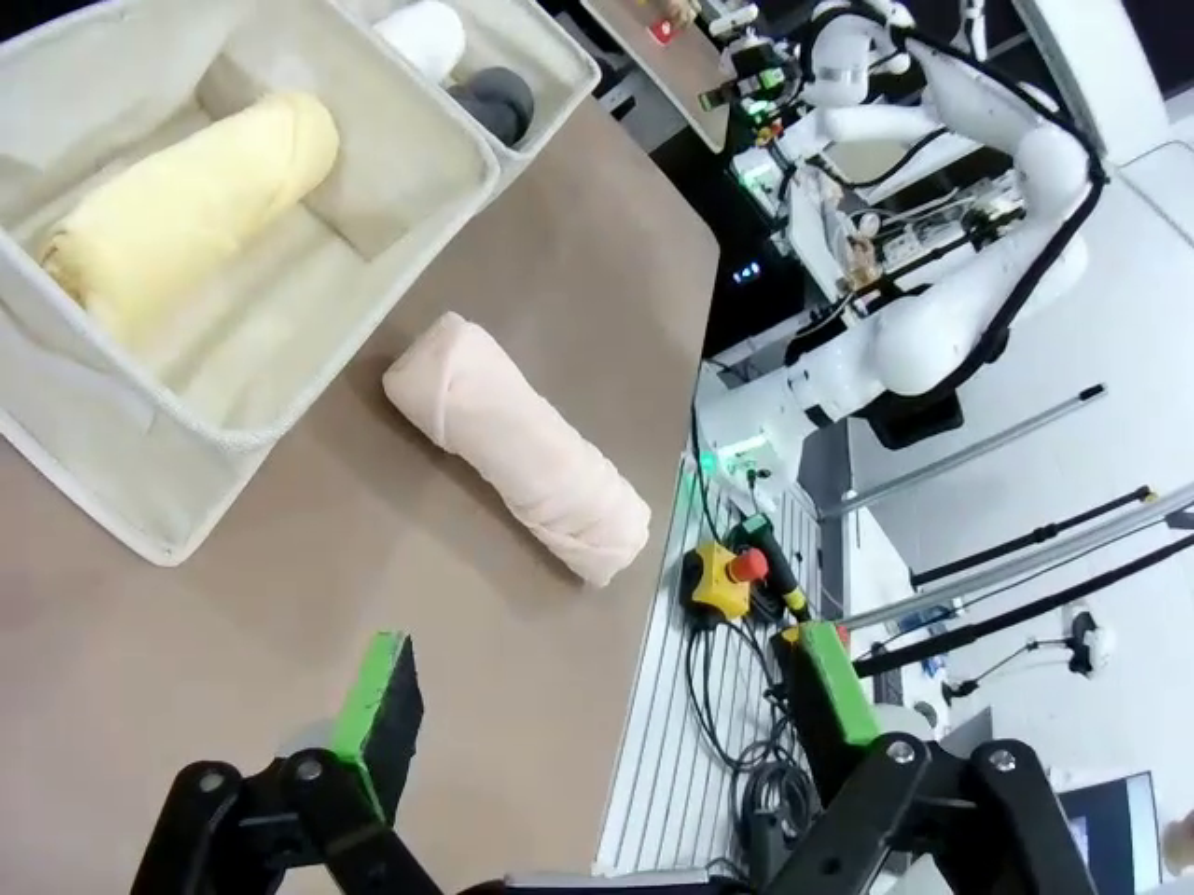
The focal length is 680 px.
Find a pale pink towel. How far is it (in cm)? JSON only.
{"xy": [458, 386], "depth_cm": 39.5}
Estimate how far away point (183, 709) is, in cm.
26.2
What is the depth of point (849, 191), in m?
2.688
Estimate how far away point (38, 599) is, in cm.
22.6
